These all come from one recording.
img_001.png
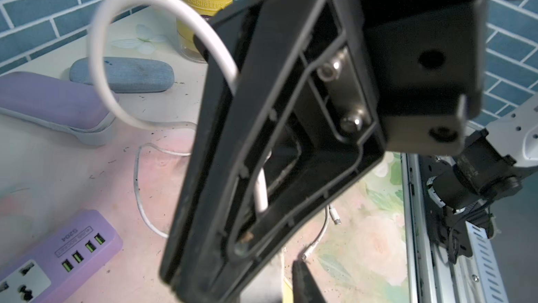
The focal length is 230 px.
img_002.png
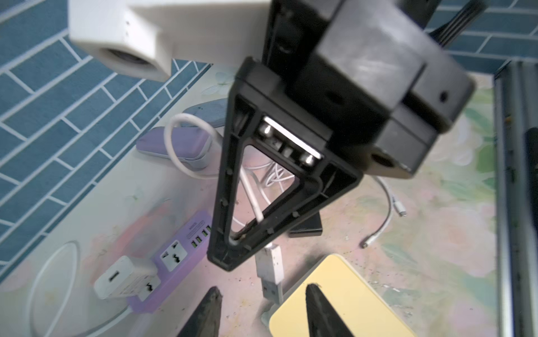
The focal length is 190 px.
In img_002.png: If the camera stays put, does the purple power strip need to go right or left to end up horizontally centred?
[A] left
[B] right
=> B
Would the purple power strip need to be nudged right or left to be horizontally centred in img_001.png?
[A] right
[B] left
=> A
